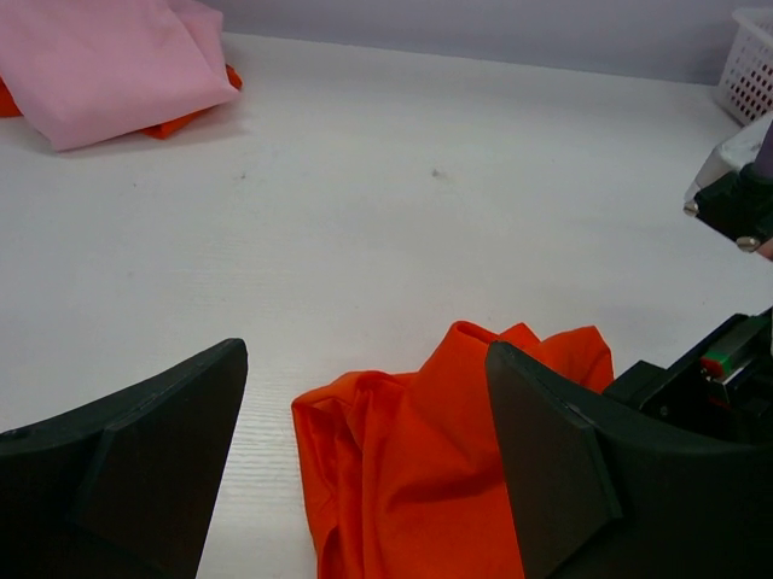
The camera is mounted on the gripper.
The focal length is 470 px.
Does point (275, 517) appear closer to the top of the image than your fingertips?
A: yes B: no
B
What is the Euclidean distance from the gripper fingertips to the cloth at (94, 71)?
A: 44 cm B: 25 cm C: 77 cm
A
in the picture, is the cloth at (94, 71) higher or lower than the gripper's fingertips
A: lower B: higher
B
